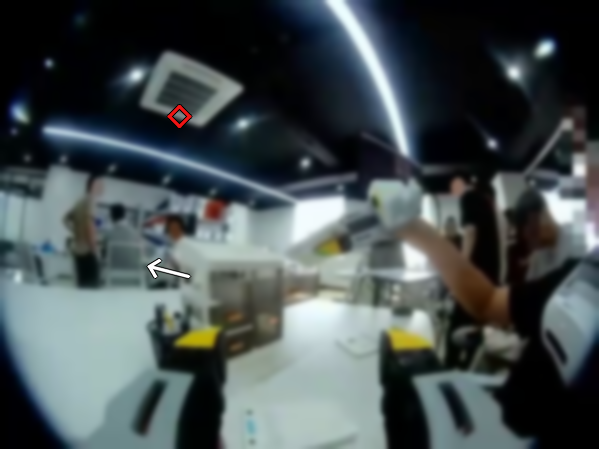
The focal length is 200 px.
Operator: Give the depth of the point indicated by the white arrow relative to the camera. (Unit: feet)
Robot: About 6.4 ft.
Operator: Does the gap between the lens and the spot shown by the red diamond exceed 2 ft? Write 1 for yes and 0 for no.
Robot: 1
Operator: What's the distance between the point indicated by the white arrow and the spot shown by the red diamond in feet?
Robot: About 6.1 ft.
